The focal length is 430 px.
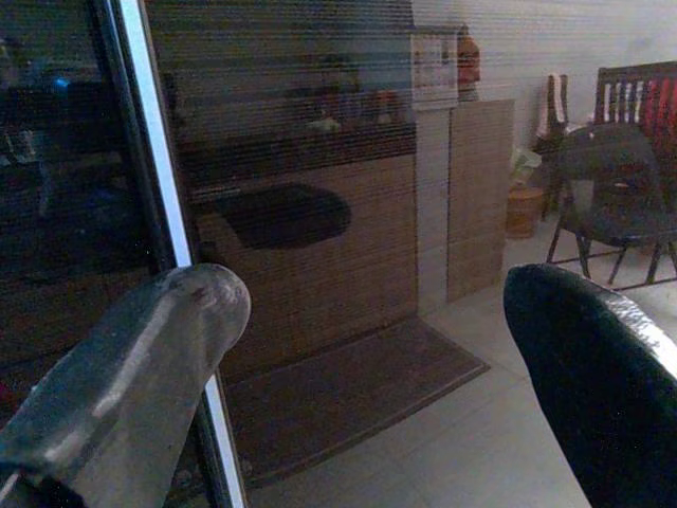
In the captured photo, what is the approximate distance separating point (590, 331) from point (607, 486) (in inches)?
0.96

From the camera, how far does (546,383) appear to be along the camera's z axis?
0.083 meters

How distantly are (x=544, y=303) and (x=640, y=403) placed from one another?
26 millimetres

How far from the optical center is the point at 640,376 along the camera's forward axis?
0.061m

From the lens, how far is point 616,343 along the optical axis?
6.6cm

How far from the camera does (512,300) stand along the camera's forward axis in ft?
0.315

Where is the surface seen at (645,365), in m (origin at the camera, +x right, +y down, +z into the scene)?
(0.044, 0.017, 0.061)

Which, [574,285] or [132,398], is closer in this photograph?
[132,398]

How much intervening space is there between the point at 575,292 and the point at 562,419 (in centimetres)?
2.3

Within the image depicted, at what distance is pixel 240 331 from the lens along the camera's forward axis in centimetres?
9.9

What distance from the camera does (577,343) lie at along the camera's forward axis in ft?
0.241

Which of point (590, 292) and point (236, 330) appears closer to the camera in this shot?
point (590, 292)

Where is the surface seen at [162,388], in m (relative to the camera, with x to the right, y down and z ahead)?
(-0.027, 0.021, 0.065)

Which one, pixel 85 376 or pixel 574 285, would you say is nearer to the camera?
pixel 85 376

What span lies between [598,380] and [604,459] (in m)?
0.013

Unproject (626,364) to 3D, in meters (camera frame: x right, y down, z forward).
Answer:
(0.043, 0.017, 0.063)

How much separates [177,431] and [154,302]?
0.074 ft

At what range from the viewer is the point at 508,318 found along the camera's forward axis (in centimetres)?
10.0

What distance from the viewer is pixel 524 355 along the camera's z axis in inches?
3.61

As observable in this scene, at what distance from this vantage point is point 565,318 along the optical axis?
78mm
